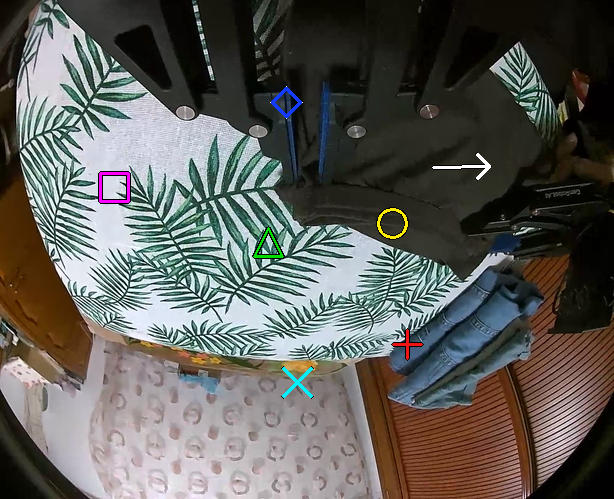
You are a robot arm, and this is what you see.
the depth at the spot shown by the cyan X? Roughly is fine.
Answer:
Roughly 181 centimeters.
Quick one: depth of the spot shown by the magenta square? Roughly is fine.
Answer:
The spot shown by the magenta square sits about 13 centimeters away.
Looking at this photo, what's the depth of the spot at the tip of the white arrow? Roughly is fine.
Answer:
13 centimeters or so.
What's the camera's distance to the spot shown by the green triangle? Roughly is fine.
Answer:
Estimated at 18 centimeters.
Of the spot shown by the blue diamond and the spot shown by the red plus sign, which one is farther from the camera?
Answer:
Looks like the spot shown by the red plus sign.
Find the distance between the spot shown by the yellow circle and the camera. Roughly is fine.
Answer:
The camera is 17 centimeters from the spot shown by the yellow circle.
